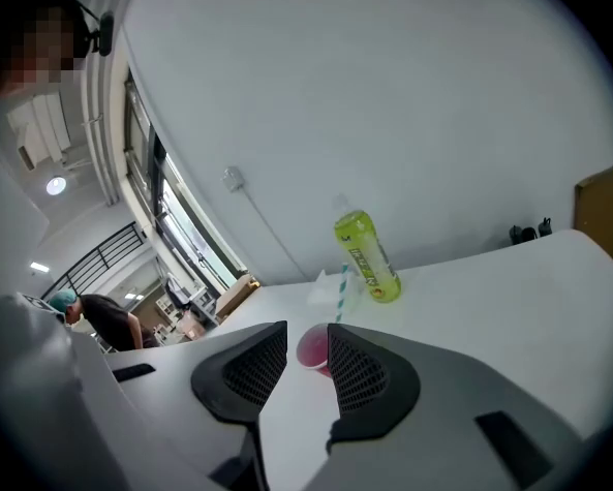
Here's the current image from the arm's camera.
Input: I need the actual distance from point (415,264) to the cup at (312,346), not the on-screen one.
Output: ~39.3 cm
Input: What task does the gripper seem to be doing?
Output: It seems to be reaching for or picking up a pinkish-red cup.
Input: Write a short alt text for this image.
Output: A tilted wrist-camera view shows a dark two-fingered gripper above a white table in an indoor workspace.
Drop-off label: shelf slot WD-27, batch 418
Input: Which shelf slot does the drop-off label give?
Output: The label gives shelf slot WD-27.
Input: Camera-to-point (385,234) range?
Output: ~42.5 cm
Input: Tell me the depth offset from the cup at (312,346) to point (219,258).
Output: ~142.1 cm
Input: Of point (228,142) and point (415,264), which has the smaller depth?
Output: point (415,264)
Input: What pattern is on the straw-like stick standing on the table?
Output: Teal and white stripes
